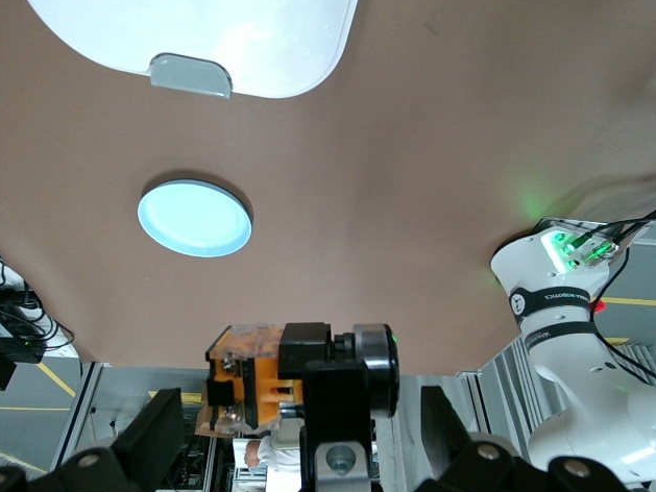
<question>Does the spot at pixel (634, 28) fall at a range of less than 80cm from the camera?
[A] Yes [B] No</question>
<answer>[A] Yes</answer>
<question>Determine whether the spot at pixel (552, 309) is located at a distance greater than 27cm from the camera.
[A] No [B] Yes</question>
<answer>[B] Yes</answer>
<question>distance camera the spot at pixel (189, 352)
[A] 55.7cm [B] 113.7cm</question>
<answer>[B] 113.7cm</answer>
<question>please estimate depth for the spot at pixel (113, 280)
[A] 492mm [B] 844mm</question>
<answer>[B] 844mm</answer>
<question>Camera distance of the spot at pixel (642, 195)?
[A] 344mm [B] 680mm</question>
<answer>[B] 680mm</answer>
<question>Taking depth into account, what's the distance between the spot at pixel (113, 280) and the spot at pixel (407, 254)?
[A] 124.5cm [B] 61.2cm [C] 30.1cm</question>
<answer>[B] 61.2cm</answer>
